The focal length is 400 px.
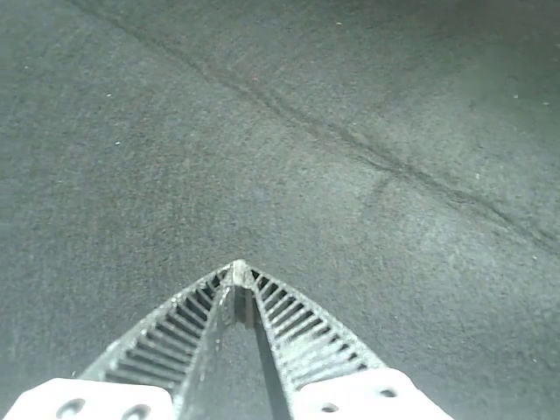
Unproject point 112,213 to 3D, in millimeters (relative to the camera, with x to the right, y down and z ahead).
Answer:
(-75, 5, 187)

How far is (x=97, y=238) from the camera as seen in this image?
0.18 m

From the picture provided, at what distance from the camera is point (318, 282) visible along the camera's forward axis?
0.17m

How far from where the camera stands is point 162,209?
0.19m

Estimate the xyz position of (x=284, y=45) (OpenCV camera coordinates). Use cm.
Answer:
(0.7, -9.2, 23.2)

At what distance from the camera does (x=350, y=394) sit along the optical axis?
0.239ft

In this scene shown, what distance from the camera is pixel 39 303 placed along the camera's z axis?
0.556 feet

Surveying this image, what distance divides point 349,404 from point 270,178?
0.13 meters

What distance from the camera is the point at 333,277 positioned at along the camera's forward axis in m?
0.17

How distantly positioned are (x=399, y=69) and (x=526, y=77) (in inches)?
2.73

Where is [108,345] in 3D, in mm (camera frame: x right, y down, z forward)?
(-66, 57, 162)

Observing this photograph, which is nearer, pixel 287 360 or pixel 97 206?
pixel 287 360

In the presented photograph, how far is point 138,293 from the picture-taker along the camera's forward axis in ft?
0.56

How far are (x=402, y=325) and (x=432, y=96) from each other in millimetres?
123

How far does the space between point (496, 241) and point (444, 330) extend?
0.05 m

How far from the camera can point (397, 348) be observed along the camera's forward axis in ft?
0.52

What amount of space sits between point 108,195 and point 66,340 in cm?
6.6

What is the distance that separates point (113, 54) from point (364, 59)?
145mm

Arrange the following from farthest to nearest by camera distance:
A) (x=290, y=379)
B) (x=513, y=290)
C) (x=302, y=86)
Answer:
(x=302, y=86), (x=513, y=290), (x=290, y=379)

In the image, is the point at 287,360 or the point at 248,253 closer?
the point at 287,360

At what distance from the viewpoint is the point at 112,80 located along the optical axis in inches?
8.79

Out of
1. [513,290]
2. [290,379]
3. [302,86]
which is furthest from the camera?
[302,86]
